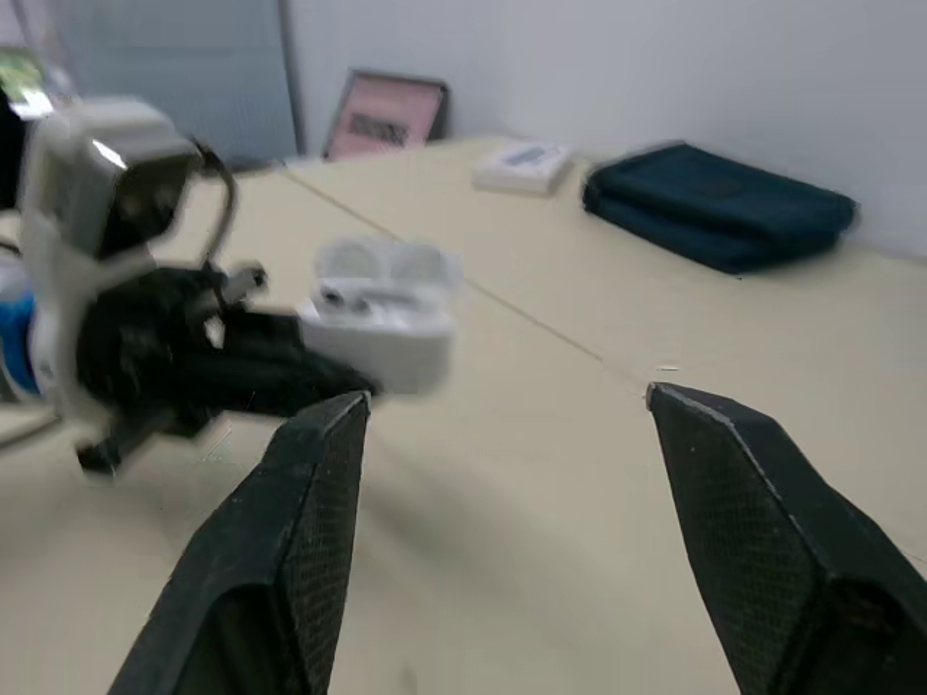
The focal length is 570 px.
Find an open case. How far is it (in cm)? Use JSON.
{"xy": [380, 325], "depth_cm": 18.7}
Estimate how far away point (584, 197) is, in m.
0.630
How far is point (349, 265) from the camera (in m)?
0.202
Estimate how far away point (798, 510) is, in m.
0.062
